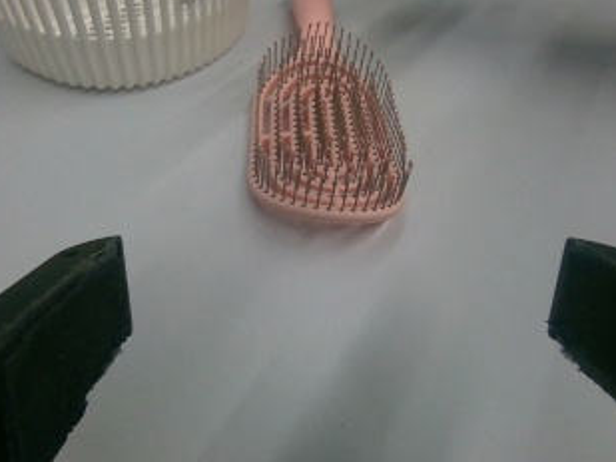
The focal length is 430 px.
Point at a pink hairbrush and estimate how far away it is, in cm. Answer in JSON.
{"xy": [327, 162], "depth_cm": 19.7}
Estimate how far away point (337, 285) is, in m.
0.17
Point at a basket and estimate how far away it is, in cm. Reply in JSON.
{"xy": [102, 36], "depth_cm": 20.4}
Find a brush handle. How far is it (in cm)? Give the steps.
Location: (311, 16)
Edges: (292, 6), (331, 6)
Size in pixels = 331 - 292 = 39 px
True size ≈ 2.6 cm
Depth = focal length * true size / size in pixels = 430 * 2.6 / 39 = 28.7 cm
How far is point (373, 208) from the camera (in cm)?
18.7
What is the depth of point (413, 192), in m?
0.21
